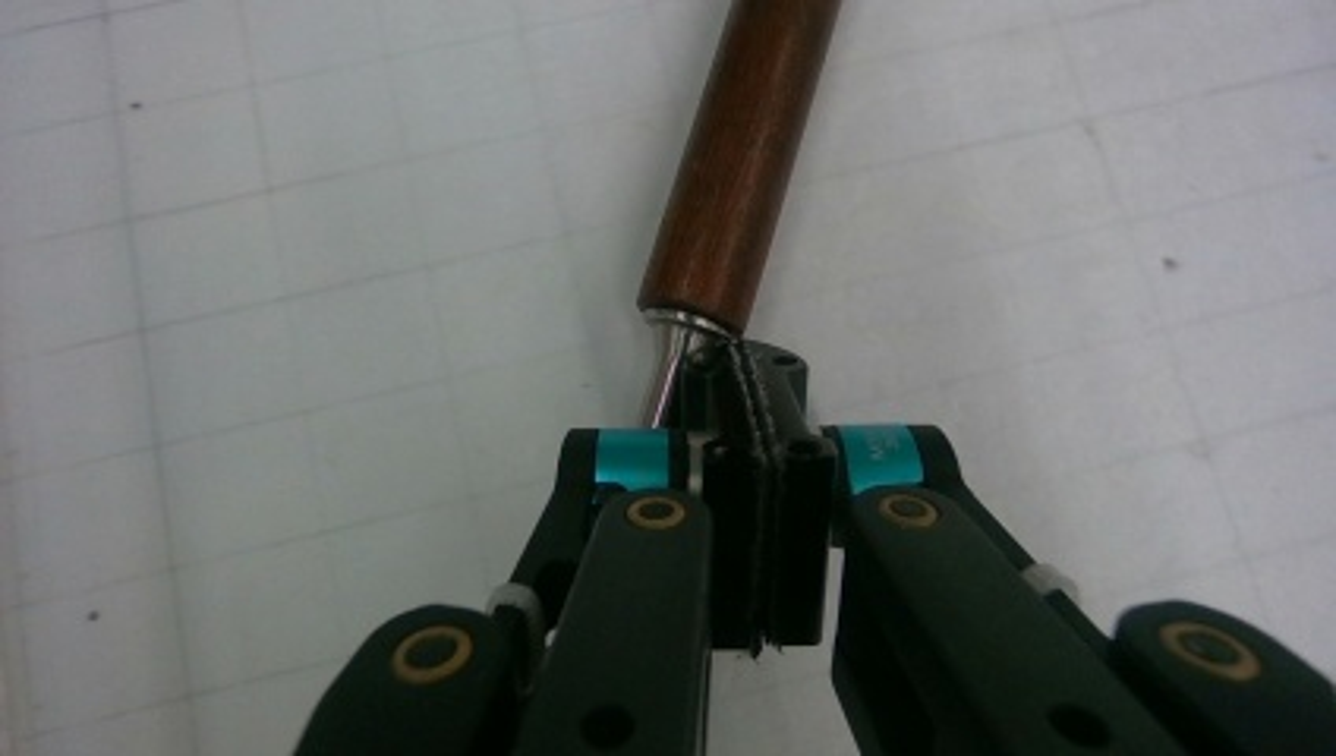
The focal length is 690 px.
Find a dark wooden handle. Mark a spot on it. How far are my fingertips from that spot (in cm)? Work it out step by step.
Where the fingertips would meet: pixel (721, 417), depth ≈ 11.2 cm
Dark wooden handle: pixel (716, 231), depth ≈ 9.8 cm
Forward = object depth - fingertip depth = 9.8 - 11.2 = -1.4 cm
Right of the fingertips ≈ -0.2 cm
Down from the fingertips ≈ -2.7 cm
Straight-line distance = sqrt(forward^2 + right^2 + down^2) = sqrt((-1.4)^2 + (-0.2)^2 + (-2.7)^2) = 3.0 cm
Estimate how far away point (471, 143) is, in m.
0.117
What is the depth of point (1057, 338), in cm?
11.3
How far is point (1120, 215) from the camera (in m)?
0.117
